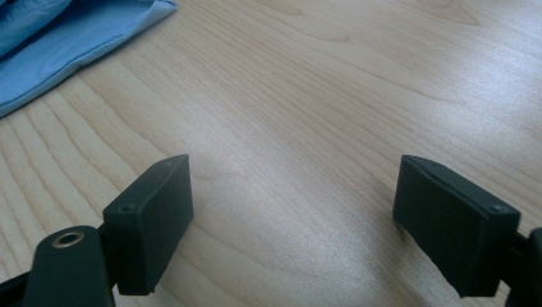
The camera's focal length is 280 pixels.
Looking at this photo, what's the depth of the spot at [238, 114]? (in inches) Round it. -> 5 in, roughly.
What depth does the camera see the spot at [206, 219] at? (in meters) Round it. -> About 0.10 m from the camera.
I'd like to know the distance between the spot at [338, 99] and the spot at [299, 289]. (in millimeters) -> 84 mm or so.
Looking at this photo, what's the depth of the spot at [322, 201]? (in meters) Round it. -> Depth: 0.11 m.
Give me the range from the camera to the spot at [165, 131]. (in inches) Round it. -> The spot at [165, 131] sits about 5 in away.
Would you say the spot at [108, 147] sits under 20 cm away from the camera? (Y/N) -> Y
